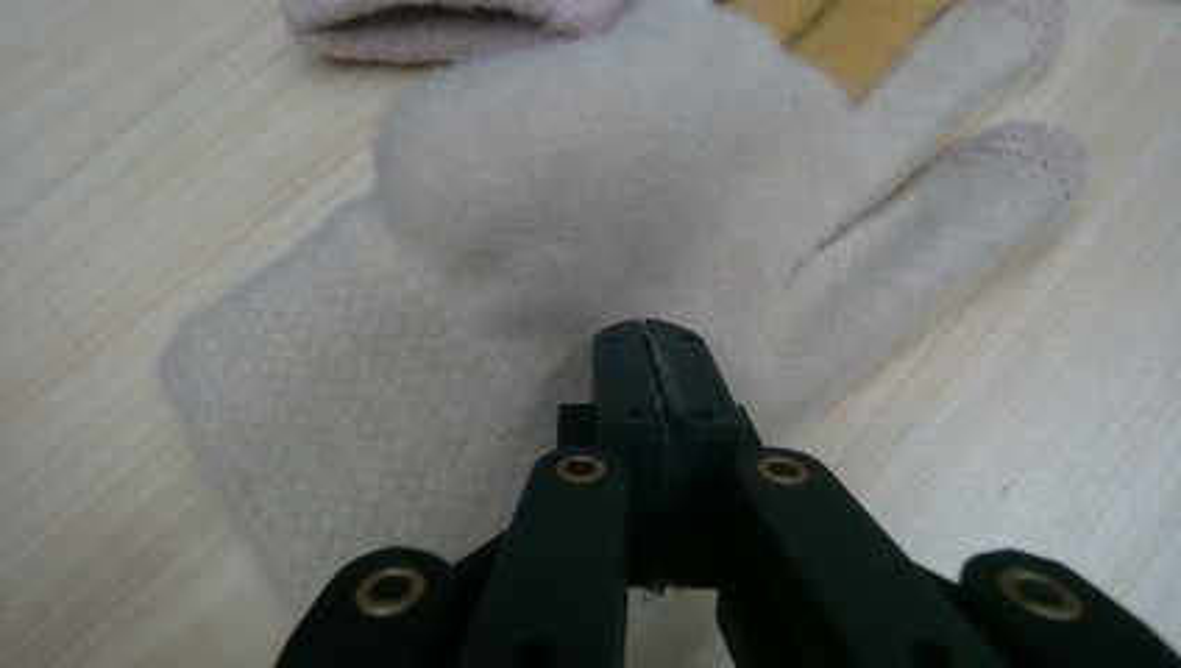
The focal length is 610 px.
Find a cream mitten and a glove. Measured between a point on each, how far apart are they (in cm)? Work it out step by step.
Cream mitten: pixel (636, 173), depth ≈ 11.4 cm
Glove: pixel (396, 32), depth ≈ 14.1 cm
Offset in the image plane ≈ 6.7 cm
Depth offset = 14.1 - 11.4 = 2.7 cm
Straight-line distance = √(offset in the image plane² + depth offset²) = √(6.7² + 2.7²) = 7.2 cm
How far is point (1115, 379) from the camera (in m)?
0.11
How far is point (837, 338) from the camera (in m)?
0.10
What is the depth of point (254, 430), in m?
0.10
